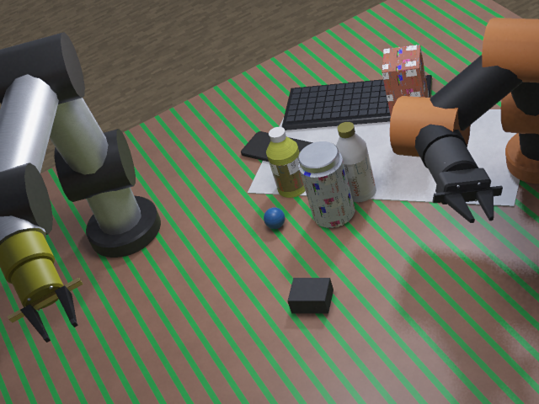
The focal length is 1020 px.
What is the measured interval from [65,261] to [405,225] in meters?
0.66

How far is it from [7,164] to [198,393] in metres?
0.48

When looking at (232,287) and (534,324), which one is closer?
(534,324)

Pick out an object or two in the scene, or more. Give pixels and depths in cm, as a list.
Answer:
- keyboard [338,104]: 208.8 cm
- box [310,295]: 169.5 cm

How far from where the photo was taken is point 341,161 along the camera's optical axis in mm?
1780

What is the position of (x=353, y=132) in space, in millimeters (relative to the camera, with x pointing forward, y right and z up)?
(1798, 148, 123)

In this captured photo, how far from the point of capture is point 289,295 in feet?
5.60

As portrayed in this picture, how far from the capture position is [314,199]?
1.81m

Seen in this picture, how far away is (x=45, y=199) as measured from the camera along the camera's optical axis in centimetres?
152.9

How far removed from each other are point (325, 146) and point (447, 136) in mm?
254

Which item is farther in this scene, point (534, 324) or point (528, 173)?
point (528, 173)

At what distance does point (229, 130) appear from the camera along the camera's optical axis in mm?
2146

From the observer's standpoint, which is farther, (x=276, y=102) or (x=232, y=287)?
(x=276, y=102)

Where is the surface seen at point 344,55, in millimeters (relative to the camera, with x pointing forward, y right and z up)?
(2248, 166, 323)

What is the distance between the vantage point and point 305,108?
210.7 cm

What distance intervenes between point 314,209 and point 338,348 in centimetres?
29.4

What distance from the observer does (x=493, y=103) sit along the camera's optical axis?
5.364ft

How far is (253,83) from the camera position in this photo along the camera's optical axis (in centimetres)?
225.3
